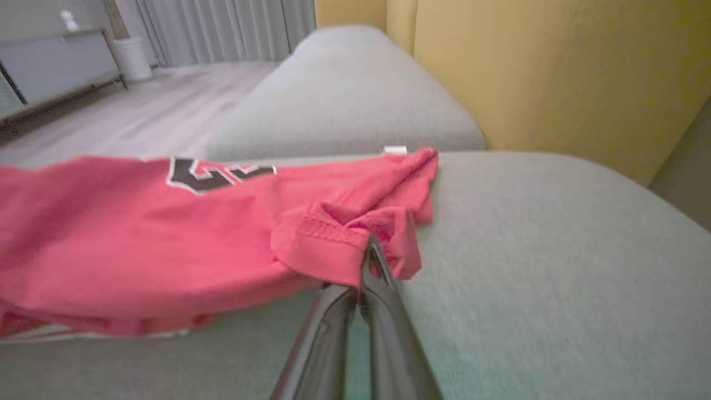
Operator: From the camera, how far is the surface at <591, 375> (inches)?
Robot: About 5.5 inches
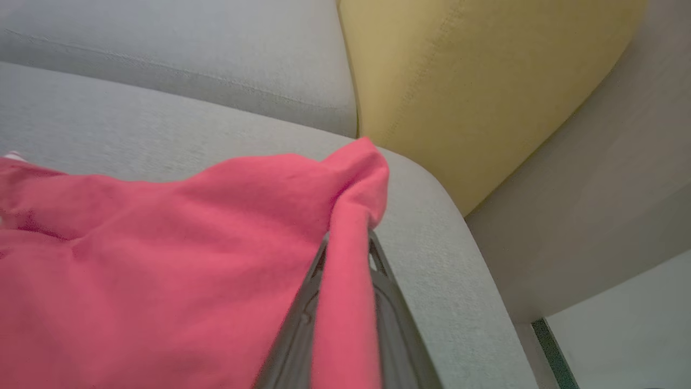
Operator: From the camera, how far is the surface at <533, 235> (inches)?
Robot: About 19.2 inches
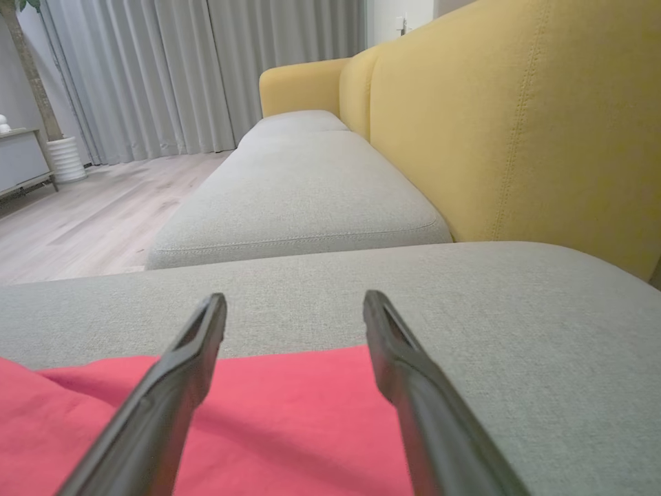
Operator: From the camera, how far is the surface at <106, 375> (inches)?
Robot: About 8.0 inches
